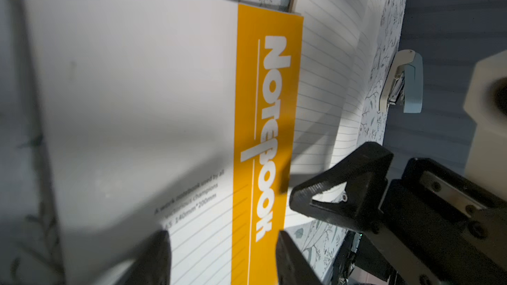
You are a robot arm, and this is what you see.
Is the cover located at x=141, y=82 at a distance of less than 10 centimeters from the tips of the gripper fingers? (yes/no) yes
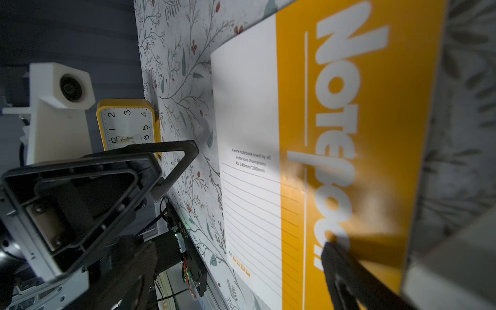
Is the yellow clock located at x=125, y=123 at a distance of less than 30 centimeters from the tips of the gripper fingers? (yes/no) no
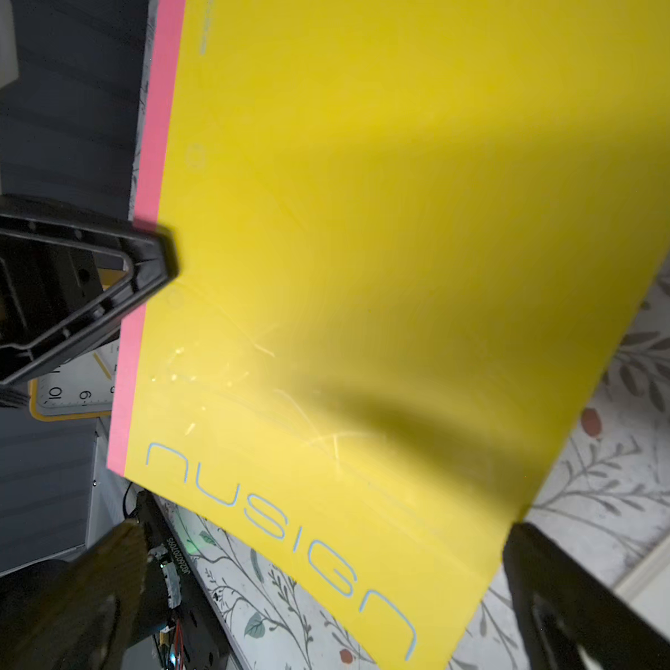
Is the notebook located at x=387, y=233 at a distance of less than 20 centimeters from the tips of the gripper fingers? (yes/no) yes
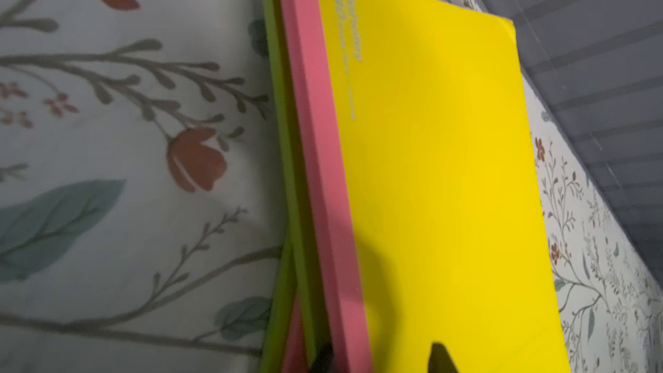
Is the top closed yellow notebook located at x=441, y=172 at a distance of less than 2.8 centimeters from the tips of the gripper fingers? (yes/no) no
